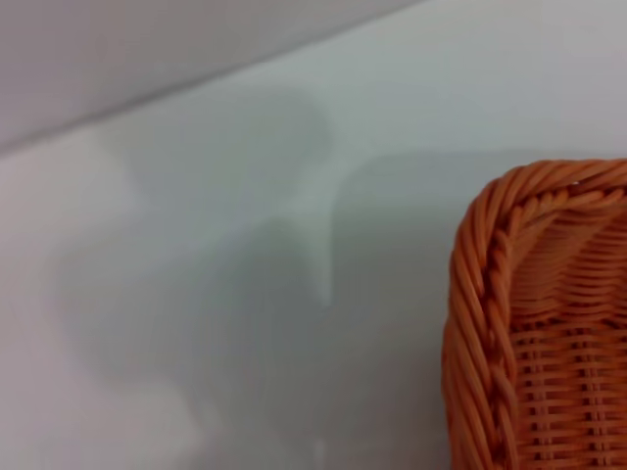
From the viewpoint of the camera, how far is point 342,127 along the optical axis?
28.4 cm

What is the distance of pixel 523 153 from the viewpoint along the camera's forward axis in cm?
28.7

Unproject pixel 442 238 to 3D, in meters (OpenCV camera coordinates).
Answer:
(0.062, 0.000, 0.274)

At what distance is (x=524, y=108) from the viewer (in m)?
0.293

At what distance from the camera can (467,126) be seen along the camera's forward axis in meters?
0.289

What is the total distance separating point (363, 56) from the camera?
0.294m

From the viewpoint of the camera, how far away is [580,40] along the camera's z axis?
1.001 feet

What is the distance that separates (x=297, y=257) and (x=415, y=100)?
0.320ft

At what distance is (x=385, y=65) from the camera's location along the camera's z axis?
29.4cm

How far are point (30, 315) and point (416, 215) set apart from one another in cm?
17.5

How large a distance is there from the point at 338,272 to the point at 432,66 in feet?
0.377

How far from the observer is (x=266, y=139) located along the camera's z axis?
0.280 metres

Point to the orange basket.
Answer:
[478, 323]

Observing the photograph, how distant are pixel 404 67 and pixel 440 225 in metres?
0.082

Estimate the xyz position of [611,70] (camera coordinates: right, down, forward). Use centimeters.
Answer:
(15.3, -8.4, 30.2)
